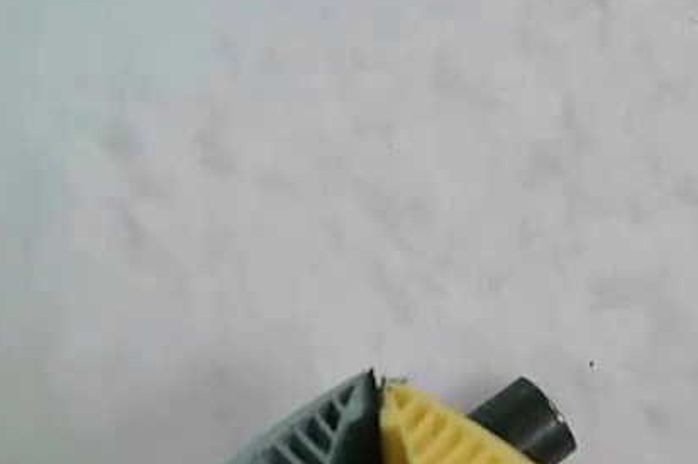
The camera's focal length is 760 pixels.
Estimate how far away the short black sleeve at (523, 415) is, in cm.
14.9
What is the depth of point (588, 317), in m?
0.165
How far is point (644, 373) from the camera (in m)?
0.160
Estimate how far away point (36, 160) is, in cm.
19.1
